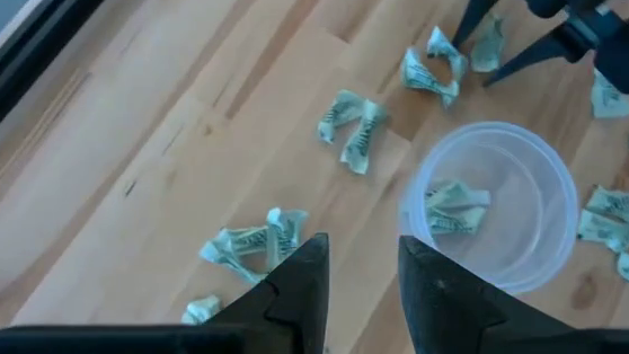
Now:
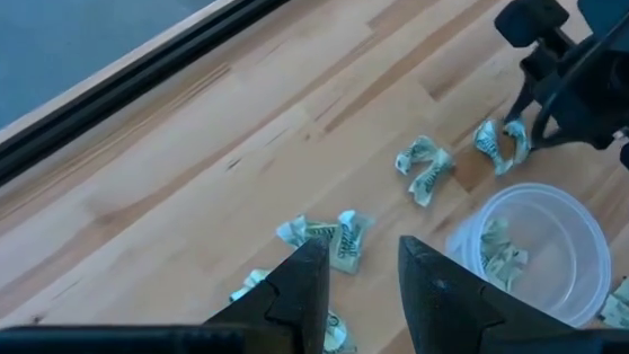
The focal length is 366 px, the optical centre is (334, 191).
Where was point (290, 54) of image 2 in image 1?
[158, 34]
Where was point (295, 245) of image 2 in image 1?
[229, 262]
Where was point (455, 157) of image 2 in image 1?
[386, 105]
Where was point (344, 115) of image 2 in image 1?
[245, 92]
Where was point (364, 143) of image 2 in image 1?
[277, 119]
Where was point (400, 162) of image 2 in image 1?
[322, 132]
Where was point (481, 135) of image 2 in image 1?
[410, 72]
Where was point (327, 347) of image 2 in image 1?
out of view
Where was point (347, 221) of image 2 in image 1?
[276, 221]
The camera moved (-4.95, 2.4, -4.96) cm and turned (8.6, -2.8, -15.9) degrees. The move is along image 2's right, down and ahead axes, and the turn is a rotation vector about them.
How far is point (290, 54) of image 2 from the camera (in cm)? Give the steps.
Same point in image 1: (158, 34)
Lens distortion: small
Without the rotation = (158, 34) rotated by (-8.6, 2.8, 15.9) degrees = (227, 61)
Disparity in x = 227 − 290 = -63 px
Pixels from centre = 227 − 334 = -107 px
Depth = (focal length × move right − pixels from centre × move ahead) / disparity = (366 × (-4.95) − (-107) × (-4.96)) / (-63) = (-1811.7 − 530.72) / (-63) = -2342.42 / (-63) = 37.2 cm
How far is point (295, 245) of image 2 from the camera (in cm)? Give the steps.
Same point in image 1: (229, 262)
Lens distortion: small
Without the rotation = (229, 262) rotated by (-8.6, 2.8, 15.9) degrees = (221, 289)
Disparity in x = 221 − 295 = -74 px
Pixels from centre = 221 − 334 = -113 px
Depth = (focal length × move right − pixels from centre × move ahead) / disparity = (366 × (-4.95) − (-113) × (-4.96)) / (-74) = (-1811.7 − 560.48) / (-74) = -2372.18 / (-74) = 32.1 cm
